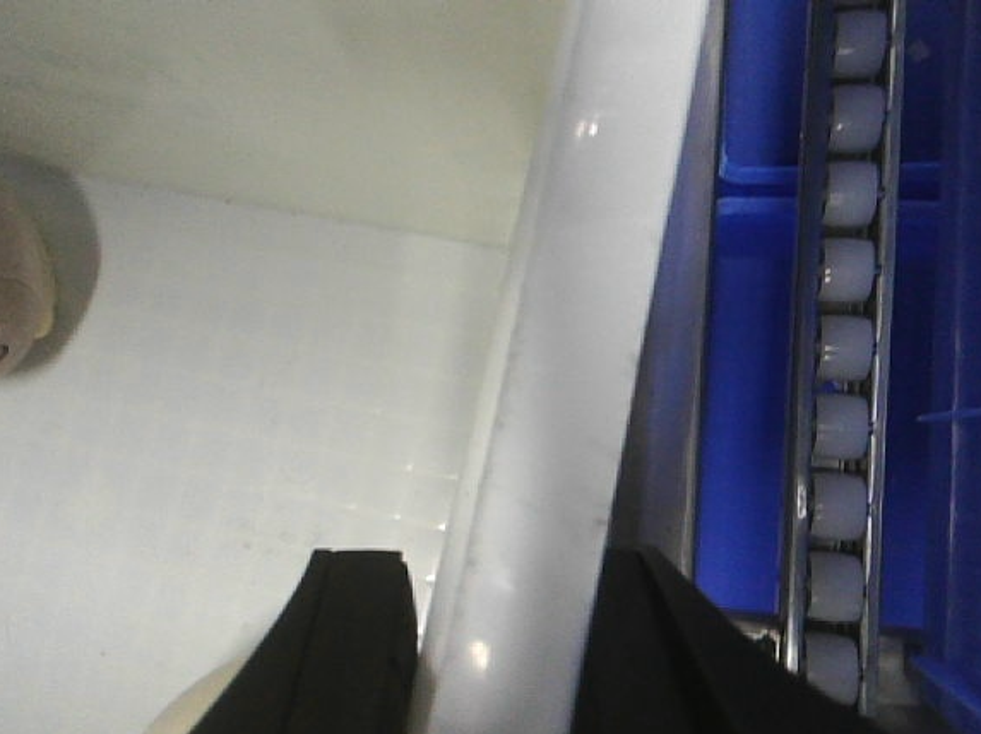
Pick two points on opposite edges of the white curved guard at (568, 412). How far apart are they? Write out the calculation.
Real size ≈ 1.7 cm
Endpoints: (483, 397), (625, 423)
Apparent size = √((625 − 483)² + (423 − 397)²) = 144 px
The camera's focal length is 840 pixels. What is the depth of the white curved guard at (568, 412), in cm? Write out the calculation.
Depth = focal length × real size / apparent size = 840 × 1.7 / 144 = 9.9 cm
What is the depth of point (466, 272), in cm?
33.3
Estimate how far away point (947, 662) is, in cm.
33.9
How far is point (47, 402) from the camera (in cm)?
35.3
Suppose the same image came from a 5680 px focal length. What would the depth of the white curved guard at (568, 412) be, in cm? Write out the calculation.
Depth = focal length × real size / apparent size = 5680 × 1.7 / 144 = 67.1 cm
